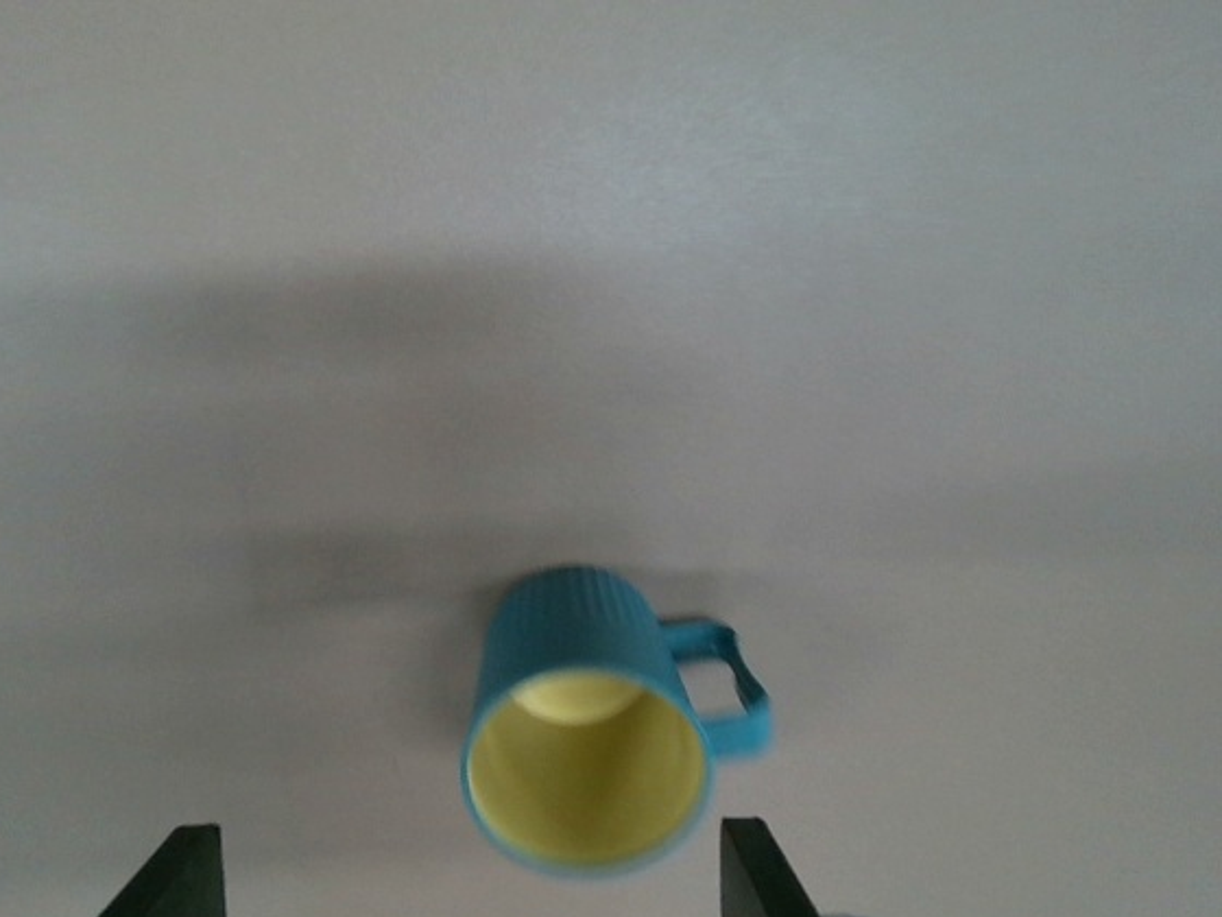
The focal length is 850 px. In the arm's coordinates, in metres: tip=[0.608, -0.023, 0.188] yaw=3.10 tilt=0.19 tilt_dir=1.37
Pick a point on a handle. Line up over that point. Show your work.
Handle: at (695, 638)
Going straight down, the gripper lands at: (512, 527)
Error right in the image ≈ 0.077 m
Error up in the image ≈ -0.048 m
Image right, in the arm's axes = (cos(yaw), sin(yaw)) = (cos(3.10), sin(3.10)) = (-0.999, 0.042)
Image up, in the arm's axes = (-sin(yaw), cos(yaw)) = (-0.042, -0.999)
Move = error right · image right + error up · image up = 0.077 · (-0.999, 0.042) + (-0.048) · (-0.042, -0.999) = (-0.075, 0.051) m
Target = tip + move = (0.608, -0.023) + (-0.075, 0.051) = (0.533, 0.028) m
Distance to move = √((-0.075)² + 0.051²) = 0.091 m
Lined up before the move (within 0.02 m)? 0.091 ≥ 0.02, so no
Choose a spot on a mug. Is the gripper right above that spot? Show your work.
Mug: at (590, 754)
Going straight down, the gripper lands at: (512, 527)
Error right in the image ≈ 0.032 m
Error up in the image ≈ -0.090 m
Image right, in the arm's axes = (cos(yaw), sin(yaw)) = (cos(3.10), sin(3.10)) = (-0.999, 0.042)
Image up, in the arm's axes = (-sin(yaw), cos(yaw)) = (-0.042, -0.999)
Move = error right · image right + error up · image up = 0.032 · (-0.999, 0.042) + (-0.090) · (-0.042, -0.999) = (-0.028, 0.091) m
Target = tip + move = (0.608, -0.023) + (-0.028, 0.091) = (0.580, 0.068) m
Distance to move = √((-0.028)² + 0.091²) = 0.095 m
Lined up (within 0.02 m)? 0.095 ≥ 0.02, so no
